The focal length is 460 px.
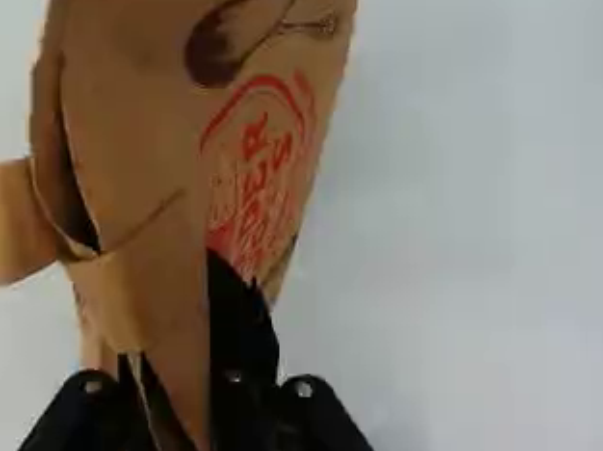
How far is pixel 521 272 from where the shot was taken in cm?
64.8

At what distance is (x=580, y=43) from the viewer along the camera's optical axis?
1.849ft

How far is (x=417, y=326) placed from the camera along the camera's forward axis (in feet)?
2.115

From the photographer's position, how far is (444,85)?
547 millimetres

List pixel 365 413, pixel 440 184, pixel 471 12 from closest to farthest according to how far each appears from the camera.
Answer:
pixel 471 12 < pixel 440 184 < pixel 365 413

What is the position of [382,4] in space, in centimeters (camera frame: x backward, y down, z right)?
(-50.2, -23.4, 8.3)

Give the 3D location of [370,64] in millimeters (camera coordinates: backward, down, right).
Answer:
(-521, -177, 73)

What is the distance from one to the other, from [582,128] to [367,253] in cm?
27.9

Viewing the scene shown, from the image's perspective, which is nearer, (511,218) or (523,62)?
(523,62)

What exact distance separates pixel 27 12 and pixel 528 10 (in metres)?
0.535

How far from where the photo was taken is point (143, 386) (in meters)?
0.121

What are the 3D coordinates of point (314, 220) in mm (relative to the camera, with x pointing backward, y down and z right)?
(-568, -7, 13)

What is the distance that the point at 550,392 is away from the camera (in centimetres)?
71.4

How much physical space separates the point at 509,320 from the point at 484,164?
0.213 m

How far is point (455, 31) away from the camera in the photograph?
529 millimetres

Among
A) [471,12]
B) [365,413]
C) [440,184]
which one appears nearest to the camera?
[471,12]

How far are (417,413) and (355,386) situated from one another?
0.096m

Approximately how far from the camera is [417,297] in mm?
631

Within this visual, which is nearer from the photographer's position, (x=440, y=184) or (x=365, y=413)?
(x=440, y=184)

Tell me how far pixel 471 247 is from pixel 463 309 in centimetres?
8.3

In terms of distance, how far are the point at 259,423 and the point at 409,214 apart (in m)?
0.494

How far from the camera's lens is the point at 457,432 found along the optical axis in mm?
709
